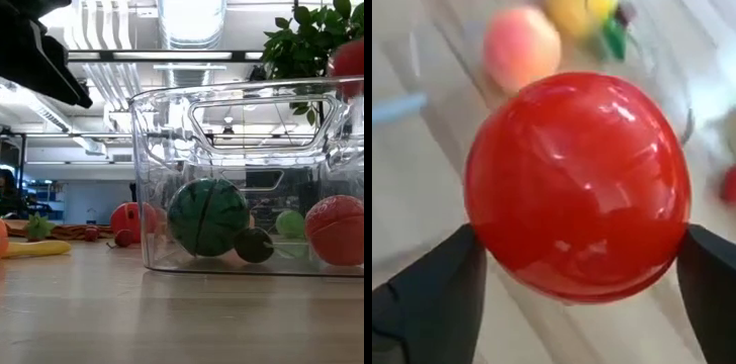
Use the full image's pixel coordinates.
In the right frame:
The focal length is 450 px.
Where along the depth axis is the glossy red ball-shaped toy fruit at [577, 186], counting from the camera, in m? 0.089m
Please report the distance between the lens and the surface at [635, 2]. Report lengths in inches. 15.4in
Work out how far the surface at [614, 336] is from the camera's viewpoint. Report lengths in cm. 28.1cm
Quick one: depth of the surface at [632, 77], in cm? 35.8cm
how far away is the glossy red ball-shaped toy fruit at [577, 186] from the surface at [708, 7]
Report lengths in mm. 402mm
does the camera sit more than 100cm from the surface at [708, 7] no
